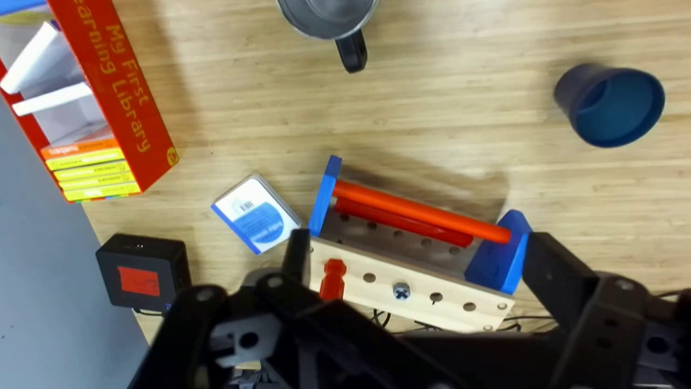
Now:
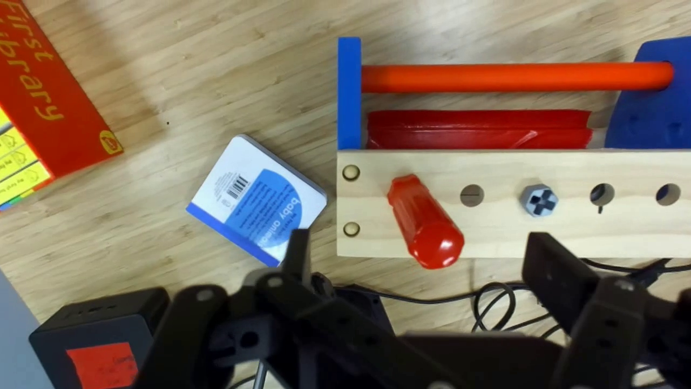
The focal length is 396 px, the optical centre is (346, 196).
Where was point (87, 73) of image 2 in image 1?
[166, 109]
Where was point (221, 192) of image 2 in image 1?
[236, 205]
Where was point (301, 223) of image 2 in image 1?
[280, 236]
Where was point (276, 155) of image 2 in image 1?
[276, 192]
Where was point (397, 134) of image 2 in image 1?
[354, 205]
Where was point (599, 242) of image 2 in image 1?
[428, 317]
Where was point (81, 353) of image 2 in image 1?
[126, 270]
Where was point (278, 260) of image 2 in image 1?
[260, 252]
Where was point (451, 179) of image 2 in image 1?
[360, 267]
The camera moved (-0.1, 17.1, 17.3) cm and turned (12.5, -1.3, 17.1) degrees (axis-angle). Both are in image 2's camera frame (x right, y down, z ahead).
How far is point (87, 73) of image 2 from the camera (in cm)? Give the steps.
In image 1: (166, 109)
Lens distortion: small
With the camera's turn undone = (166, 109) rotated by (-12.5, 1.3, -17.1) degrees = (174, 250)
Disparity in y = 250 - 73 = 177 px
Pixels from centre = 250 - 196 = 54 px
Depth = (focal length * move down - pixels from centre * move ahead) / disparity = (396 * 17.1 - 54 * 17.3) / 177 = (6771.6 - 934.2) / 177 = 5837.4 / 177 = 33.0 cm
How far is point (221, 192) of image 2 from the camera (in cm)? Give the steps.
In image 1: (236, 205)
Lens distortion: small
With the camera's turn undone = (236, 205) rotated by (-12.5, 1.3, -17.1) degrees = (262, 324)
Disparity in y = 324 - 192 = 132 px
Pixels from centre = 324 - 196 = 128 px
Depth = (focal length * move down - pixels from centre * move ahead) / disparity = (396 * 17.1 - 128 * 17.3) / 132 = (6771.6 - 2214.4) / 132 = 4557.2 / 132 = 34.5 cm
